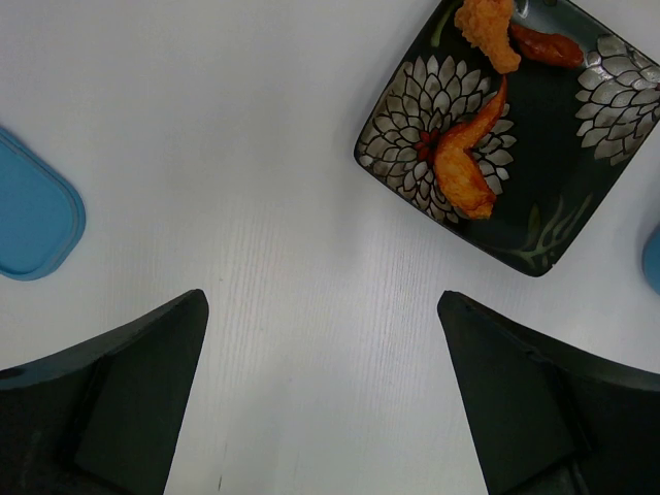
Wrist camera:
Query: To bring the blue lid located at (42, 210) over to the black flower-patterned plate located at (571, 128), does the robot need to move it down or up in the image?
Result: up
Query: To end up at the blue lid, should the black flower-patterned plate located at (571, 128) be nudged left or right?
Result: left
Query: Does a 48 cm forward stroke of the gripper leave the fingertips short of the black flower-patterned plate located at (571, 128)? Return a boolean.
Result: False
